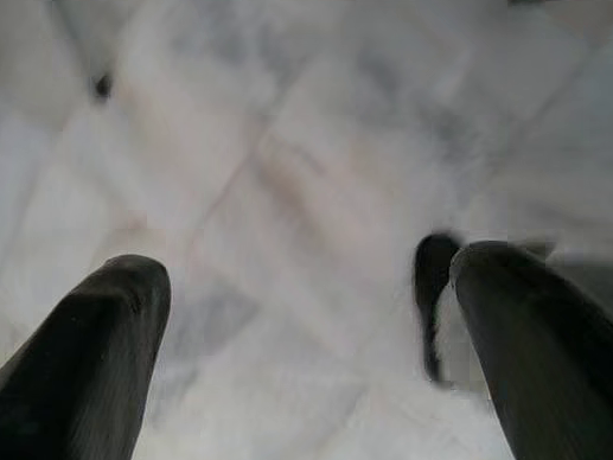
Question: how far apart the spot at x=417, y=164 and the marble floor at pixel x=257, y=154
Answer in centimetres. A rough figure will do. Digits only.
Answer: 21

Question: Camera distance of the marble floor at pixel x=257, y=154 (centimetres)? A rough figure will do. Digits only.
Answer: 65

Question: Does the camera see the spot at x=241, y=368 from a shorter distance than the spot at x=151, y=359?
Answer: No

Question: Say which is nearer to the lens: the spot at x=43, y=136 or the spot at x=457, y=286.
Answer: spot at x=457, y=286

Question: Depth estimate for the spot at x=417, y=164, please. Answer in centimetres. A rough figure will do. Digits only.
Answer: 62

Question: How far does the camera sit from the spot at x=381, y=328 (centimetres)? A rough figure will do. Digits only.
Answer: 62

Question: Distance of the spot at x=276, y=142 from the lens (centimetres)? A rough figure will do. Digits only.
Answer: 65

